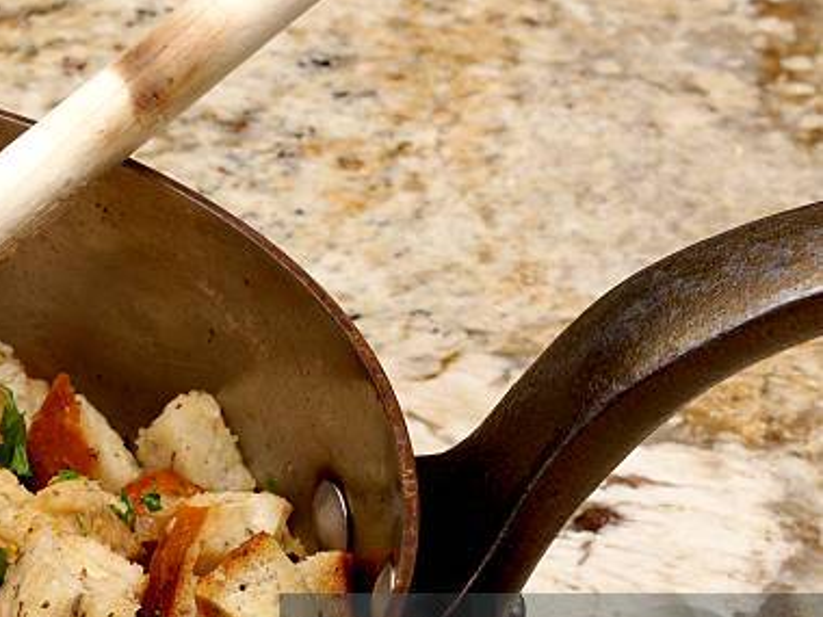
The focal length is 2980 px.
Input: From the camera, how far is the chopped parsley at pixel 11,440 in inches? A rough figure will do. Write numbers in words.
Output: Nineteen inches
